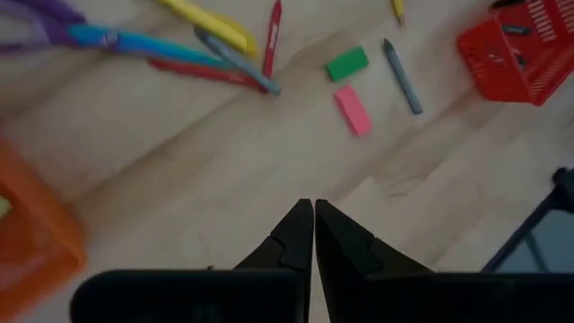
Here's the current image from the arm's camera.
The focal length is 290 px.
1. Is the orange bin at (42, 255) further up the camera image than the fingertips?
Nope
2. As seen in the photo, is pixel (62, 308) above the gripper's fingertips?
Nope
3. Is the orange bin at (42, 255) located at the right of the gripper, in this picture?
Nope
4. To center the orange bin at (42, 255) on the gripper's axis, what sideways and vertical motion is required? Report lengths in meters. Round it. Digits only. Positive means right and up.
[-0.19, -0.08]
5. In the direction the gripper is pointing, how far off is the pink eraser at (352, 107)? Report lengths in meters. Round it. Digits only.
0.20
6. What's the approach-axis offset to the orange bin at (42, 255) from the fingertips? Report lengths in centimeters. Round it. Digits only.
8
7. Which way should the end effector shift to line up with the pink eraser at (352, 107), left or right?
right
